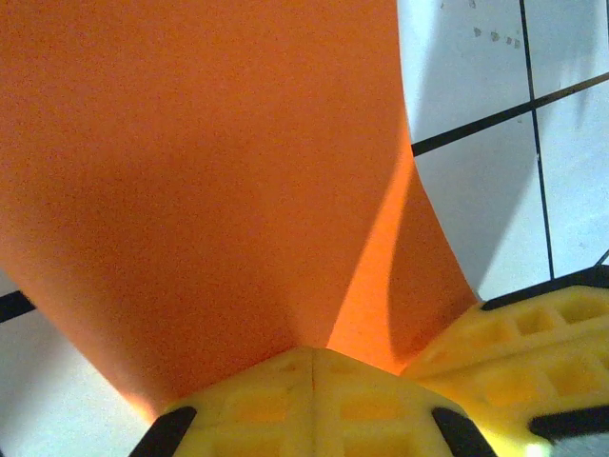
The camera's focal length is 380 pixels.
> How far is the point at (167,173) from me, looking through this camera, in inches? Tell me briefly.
The point at (167,173) is at a depth of 3in.
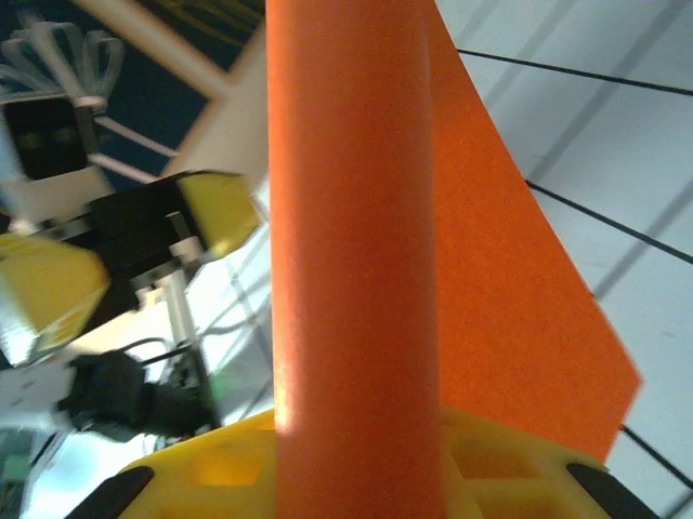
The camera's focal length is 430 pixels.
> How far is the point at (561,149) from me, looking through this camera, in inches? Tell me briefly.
The point at (561,149) is at a depth of 13in.
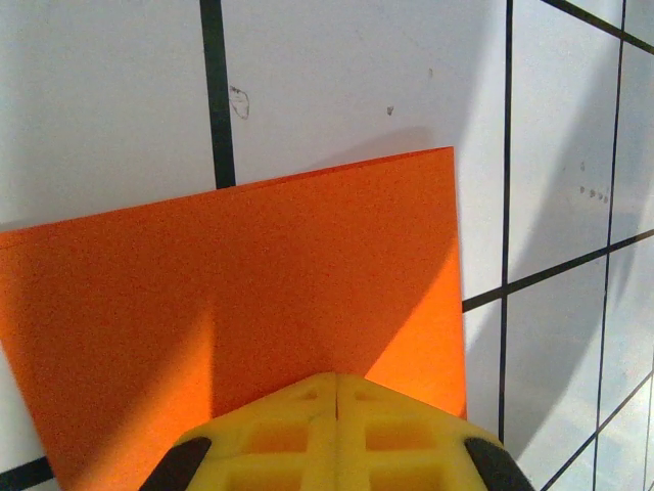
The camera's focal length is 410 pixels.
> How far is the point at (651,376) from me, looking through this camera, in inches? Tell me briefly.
The point at (651,376) is at a depth of 11in.
